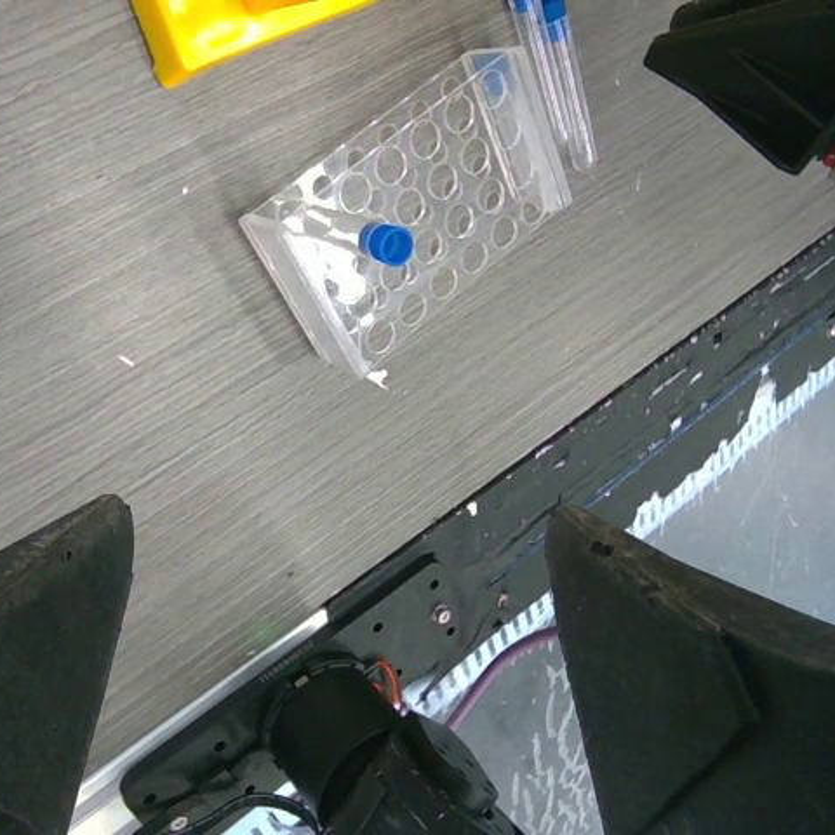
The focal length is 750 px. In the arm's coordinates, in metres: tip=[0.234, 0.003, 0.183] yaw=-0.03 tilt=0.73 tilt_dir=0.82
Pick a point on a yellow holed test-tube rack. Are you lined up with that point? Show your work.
Yellow holed test-tube rack: at (199, 35)
Where the gripper would land, going straight down: (114, 337)
Offset right in the image ≈ 0.035 m
Offset up in the image ≈ 0.106 m
Image right, in the arm's axes = (cos(yaw), sin(yaw)) = (cos(-0.03), sin(-0.03)) = (1.000, -0.030)
Image up, in the arm's axes = (-sin(yaw), cos(yaw)) = (0.030, 1.000)
Move = offset right × image right + offset up × image up = 0.035 × (1.000, -0.030) + 0.106 × (0.030, 1.000) = (0.038, 0.105) m
New position = tip + move = (0.234, 0.003) + (0.038, 0.105) = (0.272, 0.108) m
Length of the move = √(0.038² + 0.105²) = 0.112 m
Lined up (within 0.02 m)? 0.112 ≥ 0.02, so no
